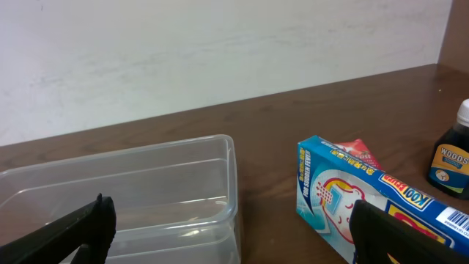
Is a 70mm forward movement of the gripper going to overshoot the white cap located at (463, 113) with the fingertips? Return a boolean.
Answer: false
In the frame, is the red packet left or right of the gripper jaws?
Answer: right
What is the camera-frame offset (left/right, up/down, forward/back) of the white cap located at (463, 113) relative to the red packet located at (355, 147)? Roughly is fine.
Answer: right 60mm, up 41mm, back 94mm
